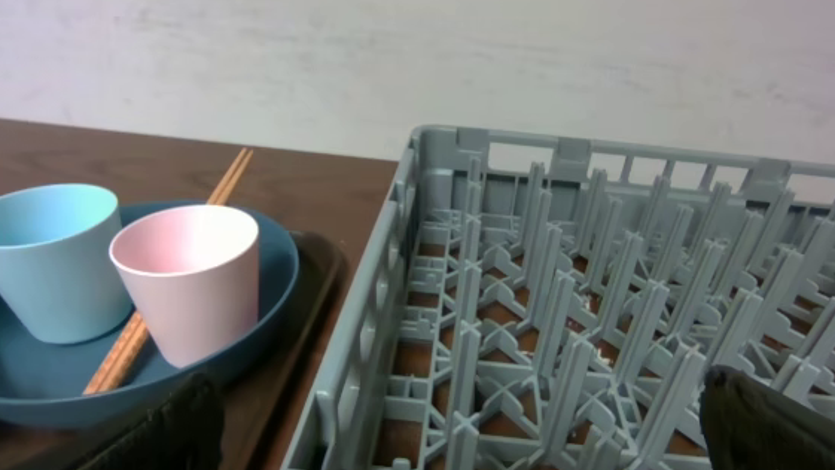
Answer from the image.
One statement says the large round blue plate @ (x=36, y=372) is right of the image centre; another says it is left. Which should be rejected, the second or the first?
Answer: the first
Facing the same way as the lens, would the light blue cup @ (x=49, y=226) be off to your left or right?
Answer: left
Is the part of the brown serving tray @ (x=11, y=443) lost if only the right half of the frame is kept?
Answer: yes
